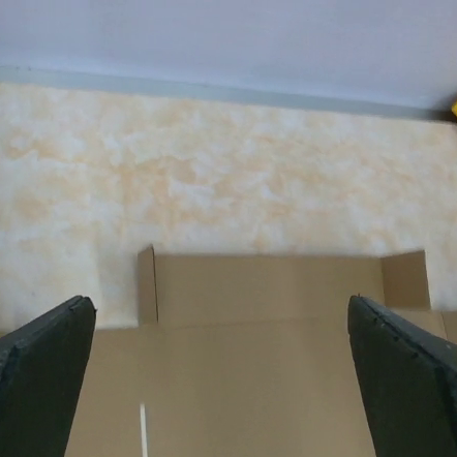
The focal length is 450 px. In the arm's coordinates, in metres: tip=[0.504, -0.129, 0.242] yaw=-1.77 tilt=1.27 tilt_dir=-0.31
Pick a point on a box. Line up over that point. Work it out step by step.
Box: pixel (232, 364)
Where the gripper would land: (122, 375)
Offset right in the image ≈ 0.092 m
Offset up in the image ≈ 0.014 m
Image right, in the arm's axes = (cos(yaw), sin(yaw)) = (cos(-1.77), sin(-1.77)) = (-0.198, -0.980)
Image up, in the arm's axes = (-sin(yaw), cos(yaw)) = (0.980, -0.198)
Move = offset right × image right + offset up × image up = 0.092 × (-0.198, -0.980) + 0.014 × (0.980, -0.198) = (-0.004, -0.093) m
Target = tip + move = (0.504, -0.129) + (-0.004, -0.093) = (0.500, -0.222) m
Length of the move = √((-0.004)² + (-0.093)²) = 0.093 m
Lined up to begin with (within 0.02 m)? 0.093 ≥ 0.02, so no
